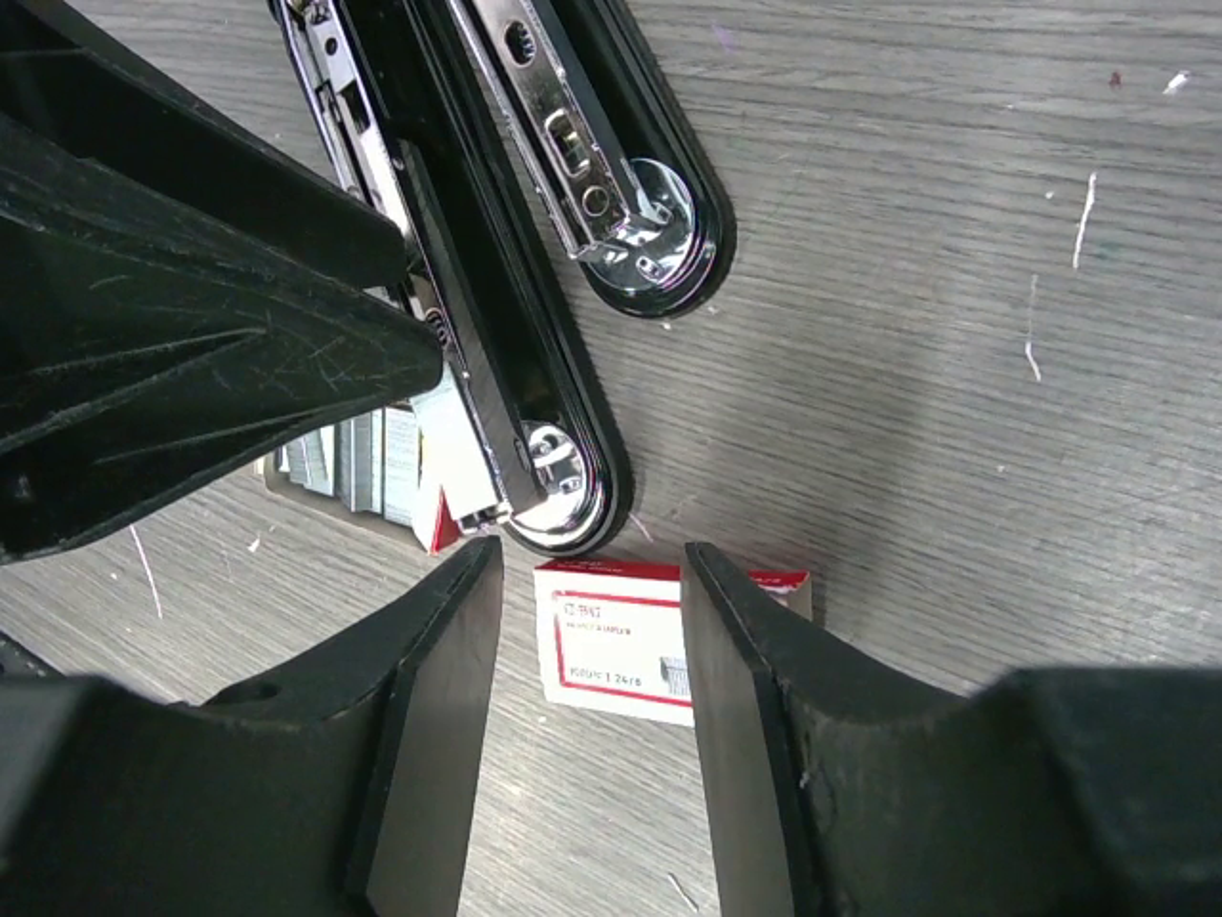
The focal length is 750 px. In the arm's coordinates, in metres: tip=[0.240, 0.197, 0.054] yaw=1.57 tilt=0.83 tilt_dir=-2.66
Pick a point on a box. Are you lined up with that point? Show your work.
Box: at (608, 621)
Going straight down, the gripper lands at: (672, 513)
Offset right in the image ≈ -0.011 m
Offset up in the image ≈ -0.025 m
Image right, in the arm's axes = (cos(yaw), sin(yaw)) = (cos(1.57), sin(1.57)) = (0.001, 1.000)
Image up, in the arm's axes = (-sin(yaw), cos(yaw)) = (-1.000, 0.001)
Move = offset right * image right + offset up * image up = -0.011 * (0.001, 1.000) + (-0.025) * (-1.000, 0.001) = (0.025, -0.011) m
Target = tip + move = (0.240, 0.197) + (0.025, -0.011) = (0.265, 0.186) m
Distance to move = sqrt(0.025^2 + (-0.011)^2) = 0.027 m
Lined up (within 0.02 m)? 0.027 >= 0.02, so no
